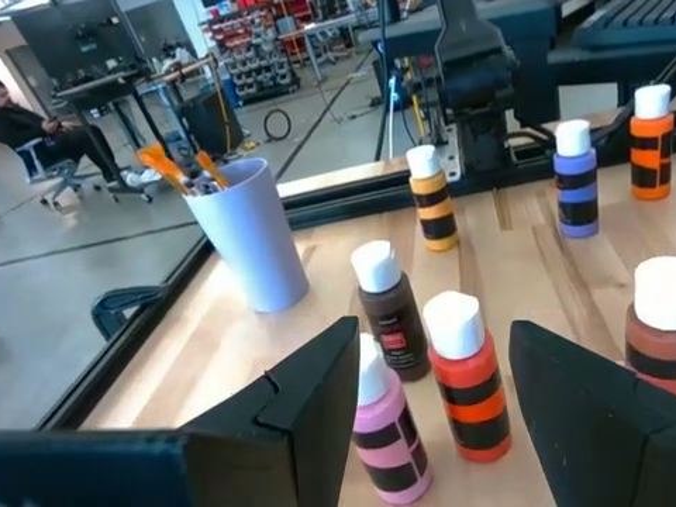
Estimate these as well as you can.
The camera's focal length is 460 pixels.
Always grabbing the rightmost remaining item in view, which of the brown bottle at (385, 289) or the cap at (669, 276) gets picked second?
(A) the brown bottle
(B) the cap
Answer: A
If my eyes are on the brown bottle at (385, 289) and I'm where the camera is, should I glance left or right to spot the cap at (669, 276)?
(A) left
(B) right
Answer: B
